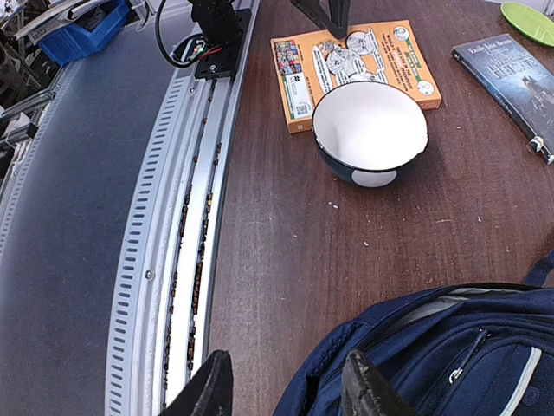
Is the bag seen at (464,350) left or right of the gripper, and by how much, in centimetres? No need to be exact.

right 13 centimetres

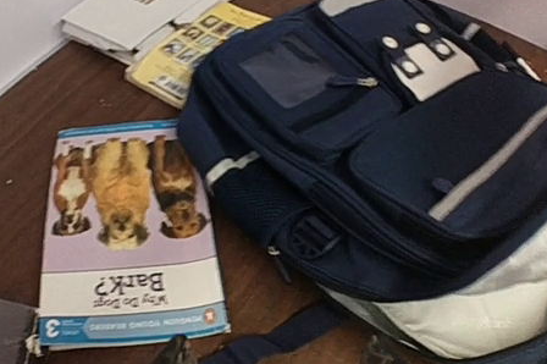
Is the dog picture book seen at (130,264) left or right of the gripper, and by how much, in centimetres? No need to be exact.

left 12 centimetres

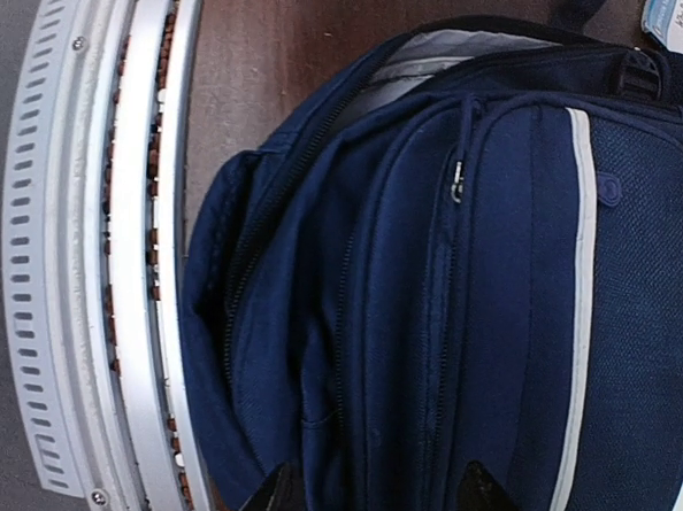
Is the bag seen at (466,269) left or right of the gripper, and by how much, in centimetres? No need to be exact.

right 3 centimetres

